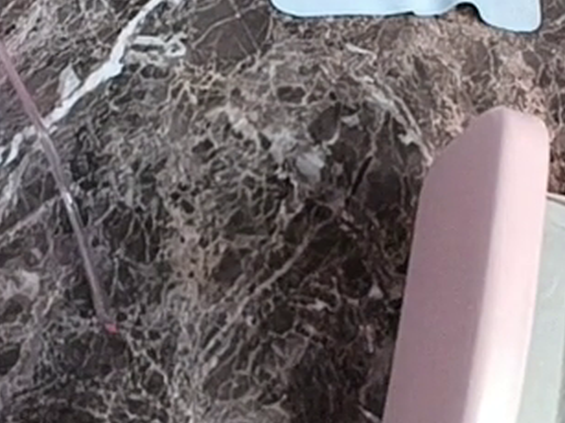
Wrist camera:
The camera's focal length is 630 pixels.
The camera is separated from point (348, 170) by 0.23 metres.
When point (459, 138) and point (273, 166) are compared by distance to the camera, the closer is point (459, 138).
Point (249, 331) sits 0.21 metres from the camera.
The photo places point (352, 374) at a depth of 0.22 metres.
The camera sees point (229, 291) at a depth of 0.22 metres.
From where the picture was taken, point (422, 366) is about 0.16 metres away.
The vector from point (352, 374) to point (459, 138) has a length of 0.09 metres.
